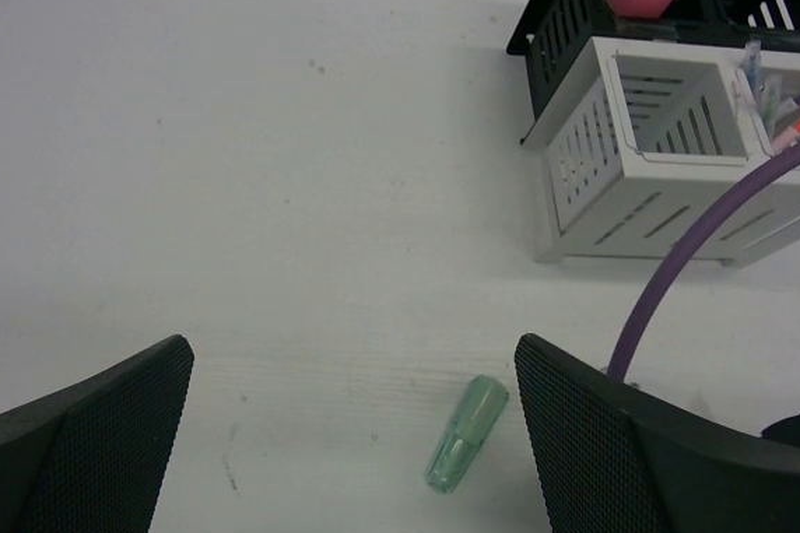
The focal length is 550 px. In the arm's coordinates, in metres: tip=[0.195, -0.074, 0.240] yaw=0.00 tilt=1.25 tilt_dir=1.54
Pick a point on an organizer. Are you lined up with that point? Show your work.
Organizer: at (620, 214)
Going straight down, the gripper lands at: (324, 461)
Offset right in the image: about 0.188 m
Offset up in the image: about 0.150 m
Image right, in the arm's axes = (cos(yaw), sin(yaw)) = (cos(0.00), sin(0.00)) = (1.000, 0.000)
Image up, in the arm's axes = (-sin(yaw), cos(yaw)) = (0.000, 1.000)
Move = offset right * image right + offset up * image up = 0.188 * (1.000, 0.000) + 0.150 * (0.000, 1.000) = (0.188, 0.150) m
New position = tip + move = (0.195, -0.074) + (0.188, 0.150) = (0.383, 0.076) m
Distance to move = sqrt(0.188^2 + 0.150^2) = 0.241 m
Lined up (within 0.02 m)? 0.241 >= 0.02, so no
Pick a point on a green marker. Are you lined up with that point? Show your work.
Green marker: at (466, 434)
Going straight down, the gripper lands at: (324, 461)
Offset right in the image: about 0.095 m
Offset up in the image: about 0.018 m
Image right, in the arm's axes = (cos(yaw), sin(yaw)) = (cos(0.00), sin(0.00)) = (1.000, 0.000)
Image up, in the arm's axes = (-sin(yaw), cos(yaw)) = (0.000, 1.000)
Move = offset right * image right + offset up * image up = 0.095 * (1.000, 0.000) + 0.018 * (0.000, 1.000) = (0.095, 0.018) m
New position = tip + move = (0.195, -0.074) + (0.095, 0.018) = (0.290, -0.056) m
Distance to move = sqrt(0.095^2 + 0.018^2) = 0.097 m
Lined up (within 0.02 m)? 0.097 >= 0.02, so no
